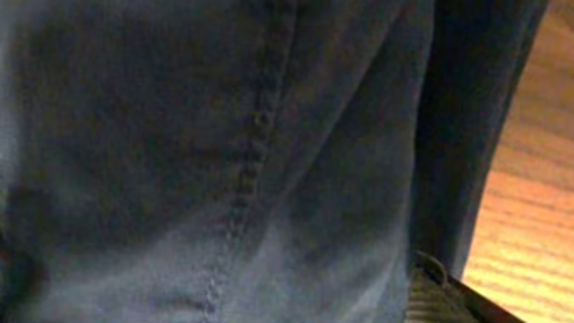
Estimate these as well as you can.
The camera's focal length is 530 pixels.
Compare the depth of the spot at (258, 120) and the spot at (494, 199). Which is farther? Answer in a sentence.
In terms of distance to the camera, between the spot at (258, 120) and the spot at (494, 199) the larger belongs to the spot at (494, 199).
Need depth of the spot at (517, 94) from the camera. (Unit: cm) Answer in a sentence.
The camera's distance to the spot at (517, 94) comes out to 12.0cm.
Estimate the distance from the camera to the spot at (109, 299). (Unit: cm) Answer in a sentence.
In camera coordinates, the spot at (109, 299) has a depth of 11.4cm.
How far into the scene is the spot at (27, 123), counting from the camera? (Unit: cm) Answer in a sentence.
From where the picture was taken, the spot at (27, 123) is about 10.0cm away.
